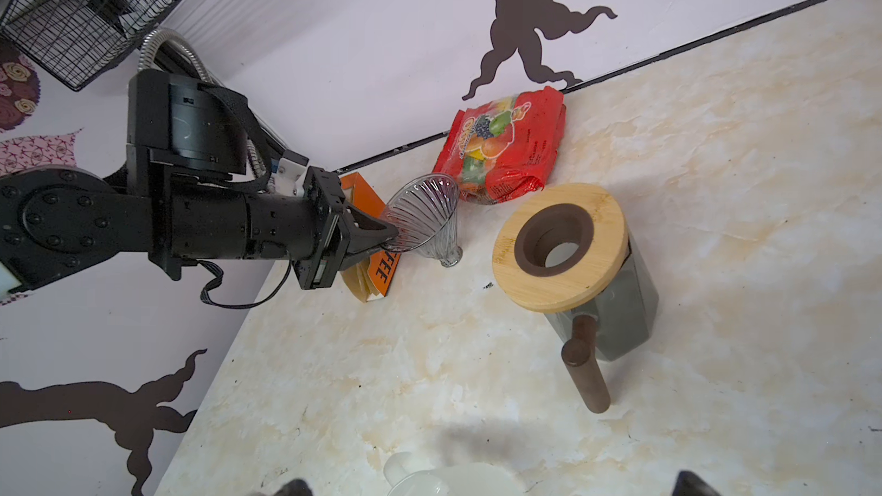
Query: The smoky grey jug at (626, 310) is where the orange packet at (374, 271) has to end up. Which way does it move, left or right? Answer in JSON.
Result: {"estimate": "right"}
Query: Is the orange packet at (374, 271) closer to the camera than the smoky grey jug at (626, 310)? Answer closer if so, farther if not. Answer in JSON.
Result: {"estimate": "farther"}
